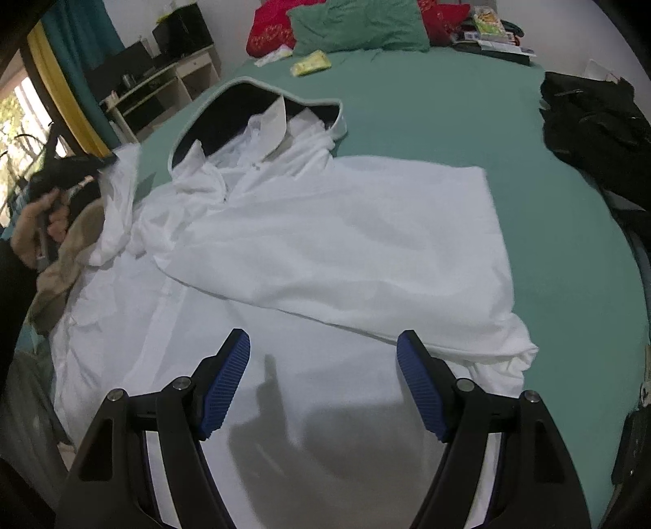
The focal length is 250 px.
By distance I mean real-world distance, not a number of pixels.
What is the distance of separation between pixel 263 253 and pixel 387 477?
176 mm

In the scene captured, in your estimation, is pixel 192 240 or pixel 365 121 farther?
pixel 365 121

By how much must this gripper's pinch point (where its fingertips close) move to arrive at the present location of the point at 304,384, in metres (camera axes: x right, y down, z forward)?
(-0.013, 0.029, 0.004)

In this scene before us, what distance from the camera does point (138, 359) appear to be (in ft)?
0.530

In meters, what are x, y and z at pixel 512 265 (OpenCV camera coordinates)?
(0.140, -0.003, 0.148)

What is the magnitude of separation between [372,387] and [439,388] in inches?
2.39

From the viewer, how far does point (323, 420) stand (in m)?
0.122

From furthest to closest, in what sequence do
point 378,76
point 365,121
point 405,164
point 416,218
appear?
1. point 378,76
2. point 365,121
3. point 405,164
4. point 416,218

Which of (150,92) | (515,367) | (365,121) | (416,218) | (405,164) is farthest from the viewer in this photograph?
(150,92)

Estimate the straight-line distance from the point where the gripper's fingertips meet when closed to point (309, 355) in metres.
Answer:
0.021

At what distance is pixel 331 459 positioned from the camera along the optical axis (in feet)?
0.364

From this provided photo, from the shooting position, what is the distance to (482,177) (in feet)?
0.611

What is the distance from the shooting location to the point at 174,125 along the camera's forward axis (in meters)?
0.599

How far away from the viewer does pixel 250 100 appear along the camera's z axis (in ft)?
0.964

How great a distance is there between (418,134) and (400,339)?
10.17 inches

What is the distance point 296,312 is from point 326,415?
6.7 centimetres

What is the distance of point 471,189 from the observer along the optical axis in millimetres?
181

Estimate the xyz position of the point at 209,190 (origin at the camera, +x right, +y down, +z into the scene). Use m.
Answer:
(-0.136, -0.094, 0.266)

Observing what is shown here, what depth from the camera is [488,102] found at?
0.952 ft

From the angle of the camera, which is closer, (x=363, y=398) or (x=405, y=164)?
(x=363, y=398)

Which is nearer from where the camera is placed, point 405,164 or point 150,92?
point 405,164

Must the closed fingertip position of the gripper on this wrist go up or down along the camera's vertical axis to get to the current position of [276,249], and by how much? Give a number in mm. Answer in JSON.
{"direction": "up", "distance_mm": 52}

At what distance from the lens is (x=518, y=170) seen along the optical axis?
0.640 ft

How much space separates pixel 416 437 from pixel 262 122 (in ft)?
1.264

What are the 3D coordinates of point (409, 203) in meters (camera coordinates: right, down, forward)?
(0.067, -0.052, 0.186)

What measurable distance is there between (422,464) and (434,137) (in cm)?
31.2

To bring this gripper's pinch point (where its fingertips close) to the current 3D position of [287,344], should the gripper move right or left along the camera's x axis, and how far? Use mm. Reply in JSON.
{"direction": "left", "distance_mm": 24}
